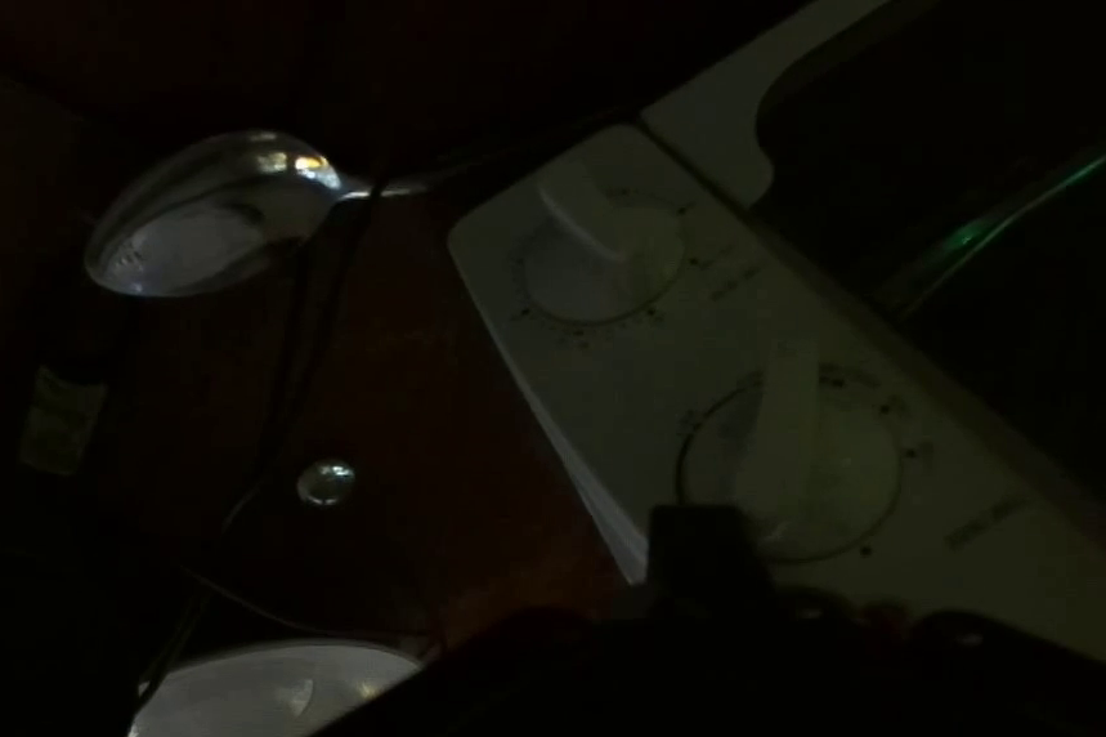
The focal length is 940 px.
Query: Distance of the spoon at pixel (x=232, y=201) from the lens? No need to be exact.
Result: The depth is 22 centimeters.
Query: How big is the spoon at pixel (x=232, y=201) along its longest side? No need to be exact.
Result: Around 6 centimeters long.
